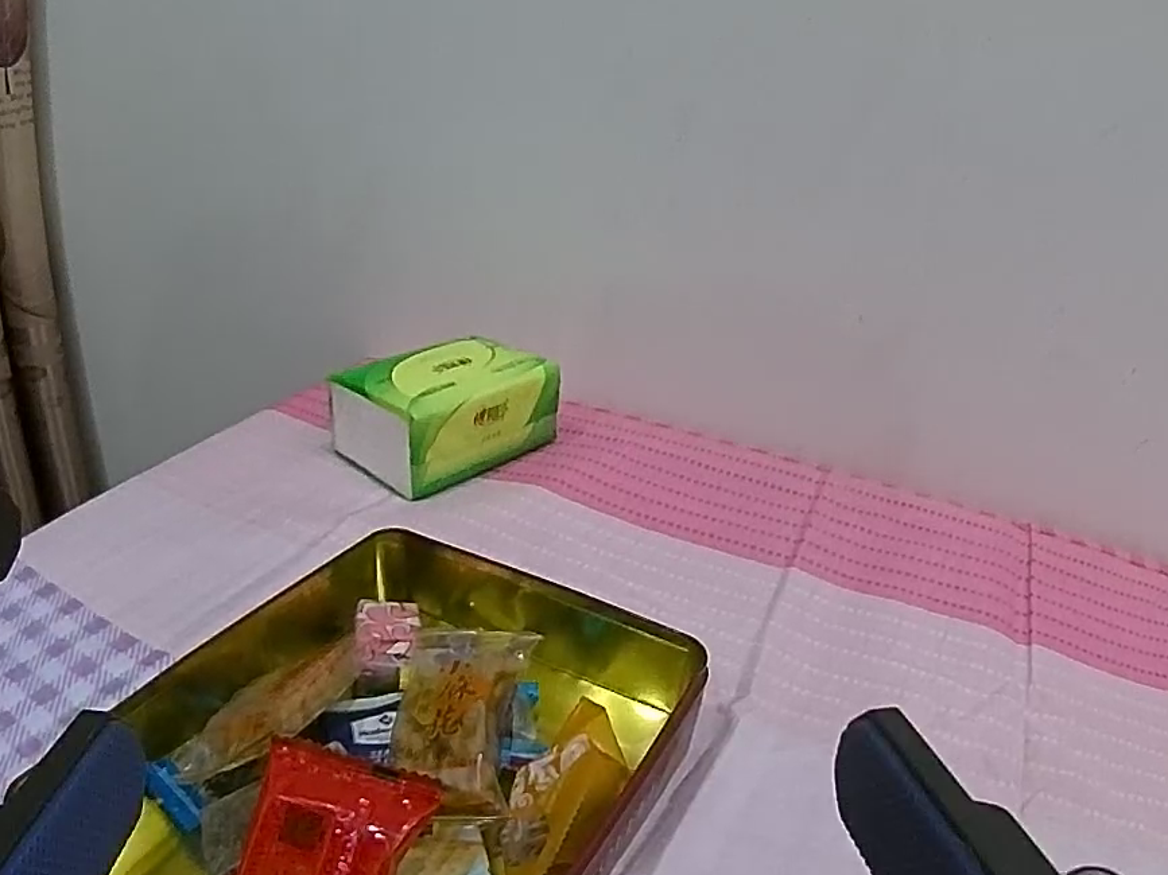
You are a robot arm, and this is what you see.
Q1. To bring the camera into contact with one of the long red packet at 334,823 or the green tissue pack, which needs less travel?
A1. the long red packet

Q2. Would nudging the camera rightward bring the long red packet at 334,823 closer to the middle of the view?
A2. no

Q3. Advising a photographer using on-camera flash on two matching objects: which risks being underexposed, the green tissue pack or the long red packet at 334,823?
A3. the green tissue pack

